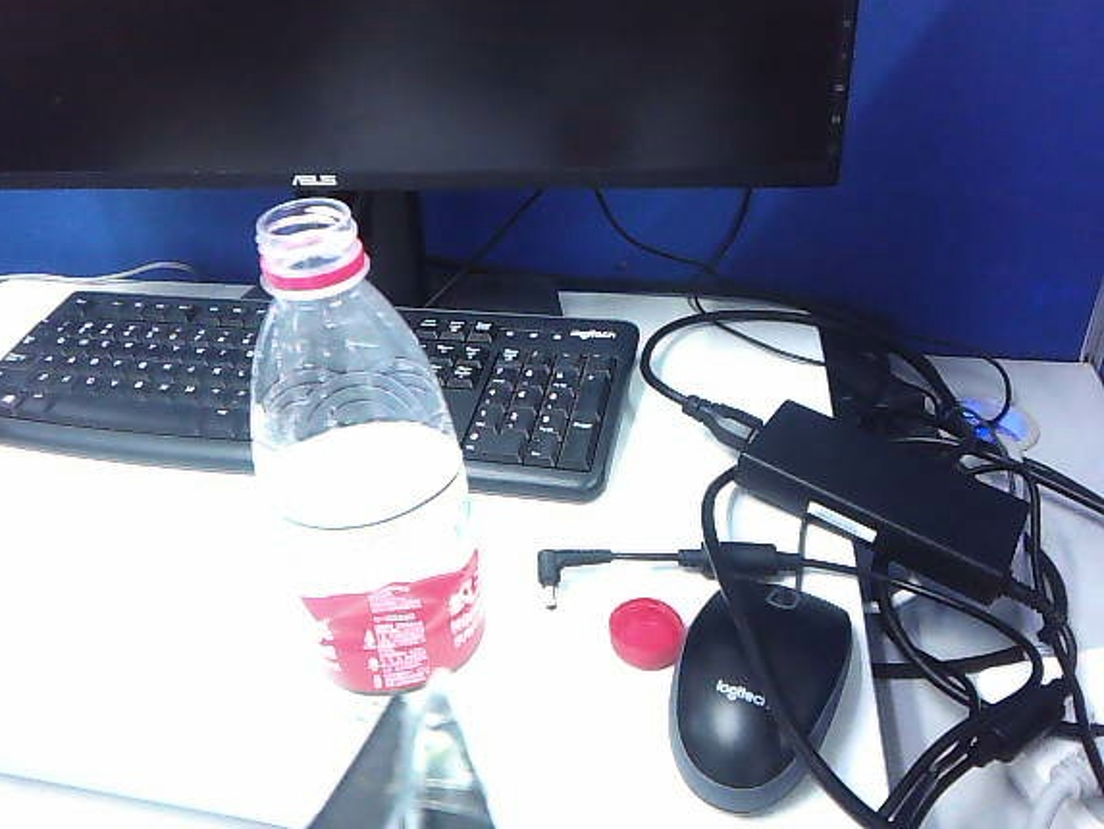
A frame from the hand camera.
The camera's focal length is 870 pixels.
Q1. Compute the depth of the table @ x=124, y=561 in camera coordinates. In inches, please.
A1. 18.8 inches.

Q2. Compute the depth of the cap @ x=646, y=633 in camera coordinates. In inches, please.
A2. 15.5 inches.

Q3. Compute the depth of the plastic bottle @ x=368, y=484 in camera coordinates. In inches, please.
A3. 11.5 inches.

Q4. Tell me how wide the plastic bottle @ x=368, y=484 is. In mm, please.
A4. 68 millimetres.

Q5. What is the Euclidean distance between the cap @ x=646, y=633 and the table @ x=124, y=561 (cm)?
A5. 28.2 centimetres.

